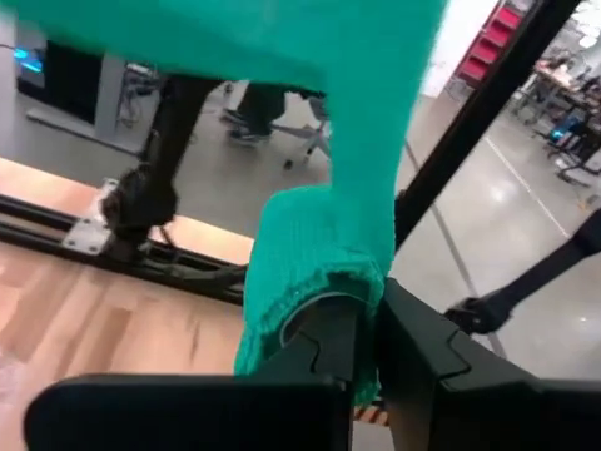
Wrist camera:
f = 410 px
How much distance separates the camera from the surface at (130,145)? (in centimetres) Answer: Somewhere near 216.5 centimetres.
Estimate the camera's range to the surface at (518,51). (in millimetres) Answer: Somewhere near 418 millimetres.
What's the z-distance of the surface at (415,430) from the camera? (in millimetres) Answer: Around 66 millimetres.
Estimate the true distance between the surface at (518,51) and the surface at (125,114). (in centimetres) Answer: Looks like 229.5 centimetres.
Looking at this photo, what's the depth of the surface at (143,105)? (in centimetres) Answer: I'd say 250.2 centimetres.
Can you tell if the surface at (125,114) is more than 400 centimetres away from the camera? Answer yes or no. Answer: no
